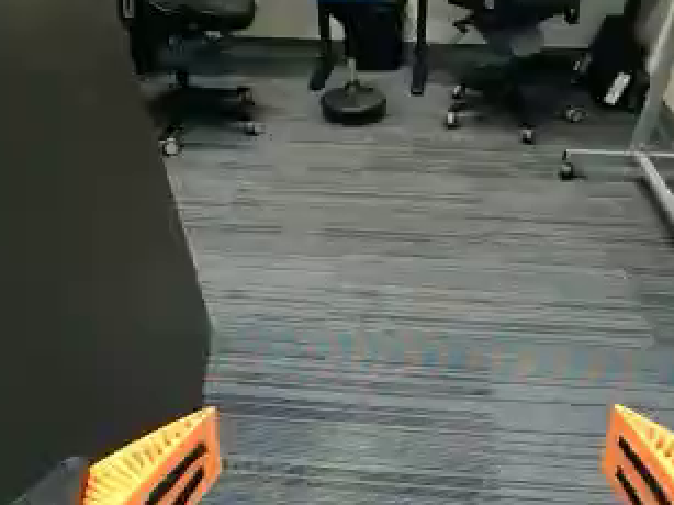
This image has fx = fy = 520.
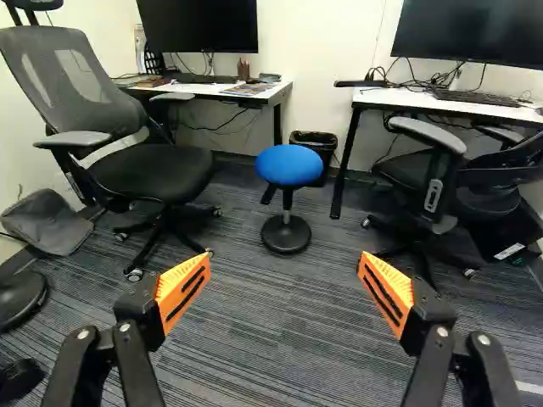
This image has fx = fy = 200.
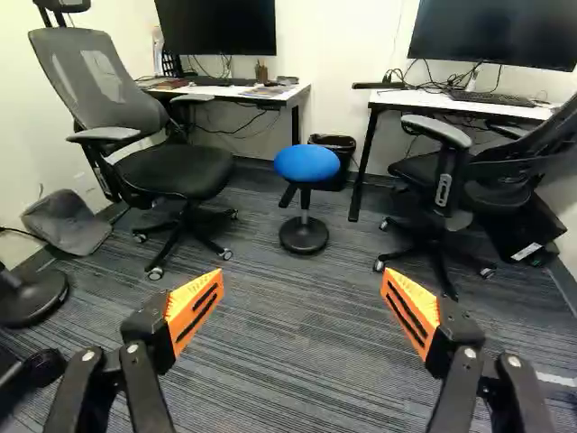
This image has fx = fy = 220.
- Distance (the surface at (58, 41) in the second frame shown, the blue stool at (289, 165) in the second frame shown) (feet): 3
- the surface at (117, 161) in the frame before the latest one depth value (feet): 3
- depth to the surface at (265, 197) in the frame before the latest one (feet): 5
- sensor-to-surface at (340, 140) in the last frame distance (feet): 6
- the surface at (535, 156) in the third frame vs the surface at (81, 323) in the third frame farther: surface at (81, 323) in the third frame
